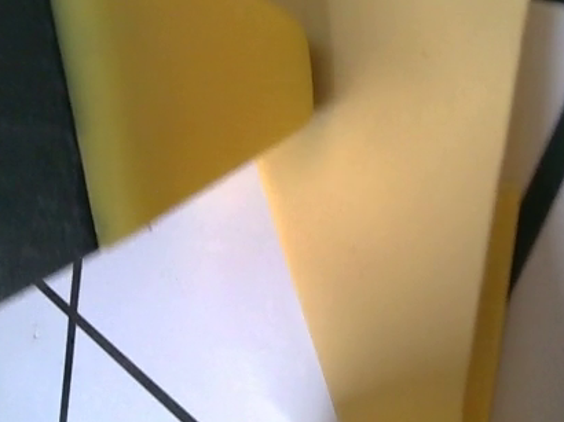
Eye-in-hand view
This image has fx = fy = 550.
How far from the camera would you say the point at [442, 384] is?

Approximately 76 millimetres

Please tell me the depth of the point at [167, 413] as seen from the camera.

Approximately 127 millimetres

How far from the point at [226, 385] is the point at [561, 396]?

Approximately 67 millimetres

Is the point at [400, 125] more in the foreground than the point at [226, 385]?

Yes

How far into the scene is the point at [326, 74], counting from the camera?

Approximately 84 millimetres

